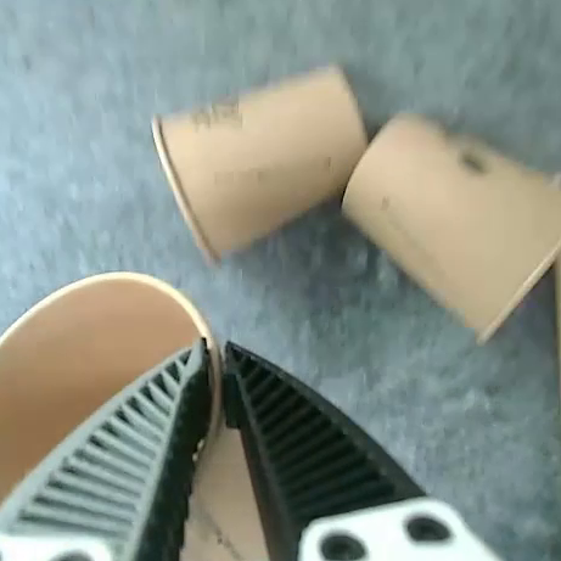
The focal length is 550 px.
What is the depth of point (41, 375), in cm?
18.2
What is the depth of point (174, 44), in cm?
33.1
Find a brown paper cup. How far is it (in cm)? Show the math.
Pixel: (471, 222)
Endpoints: (376, 139), (543, 272)
Apparent size = √((543 - 376)² + (272 - 139)²) = 213 px
Actual size ≈ 8.9 cm
Depth = focal length × actual size / apparent size = 550 × 8.9 / 213 = 23.0 cm
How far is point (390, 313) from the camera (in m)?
0.29
